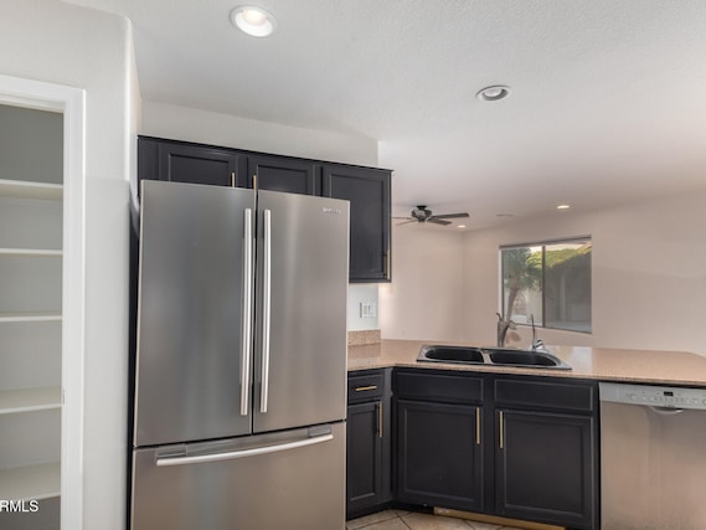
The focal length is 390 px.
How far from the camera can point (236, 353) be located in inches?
65.5

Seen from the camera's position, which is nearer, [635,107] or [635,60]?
[635,60]

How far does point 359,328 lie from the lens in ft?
10.4

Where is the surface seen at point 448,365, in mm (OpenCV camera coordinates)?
(604, 636, 2503)

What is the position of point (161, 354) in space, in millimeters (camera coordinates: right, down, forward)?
(-759, 354, 1552)

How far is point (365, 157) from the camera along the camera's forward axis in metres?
2.90

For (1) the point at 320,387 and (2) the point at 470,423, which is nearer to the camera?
(1) the point at 320,387

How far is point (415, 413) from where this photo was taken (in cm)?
253

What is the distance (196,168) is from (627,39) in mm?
2175

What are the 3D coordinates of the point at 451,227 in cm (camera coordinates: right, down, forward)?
(181, -69, 732)

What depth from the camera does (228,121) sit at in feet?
8.25

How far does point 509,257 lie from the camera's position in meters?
7.12

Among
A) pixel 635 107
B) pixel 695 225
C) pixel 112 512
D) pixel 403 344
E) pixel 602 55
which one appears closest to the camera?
pixel 112 512

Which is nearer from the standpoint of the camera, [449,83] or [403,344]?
[449,83]

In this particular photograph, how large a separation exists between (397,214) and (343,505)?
4739mm

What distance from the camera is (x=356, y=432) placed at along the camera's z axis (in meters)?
2.40

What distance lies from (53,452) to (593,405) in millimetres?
2794

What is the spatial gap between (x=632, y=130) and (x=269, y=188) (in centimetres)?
241

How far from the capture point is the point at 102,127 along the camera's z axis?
1517 millimetres

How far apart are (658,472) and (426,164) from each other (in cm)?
262

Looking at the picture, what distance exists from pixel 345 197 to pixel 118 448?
1905 mm

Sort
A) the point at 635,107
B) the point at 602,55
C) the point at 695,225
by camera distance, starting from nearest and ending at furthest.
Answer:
the point at 602,55 → the point at 635,107 → the point at 695,225

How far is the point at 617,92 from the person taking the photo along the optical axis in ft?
6.94
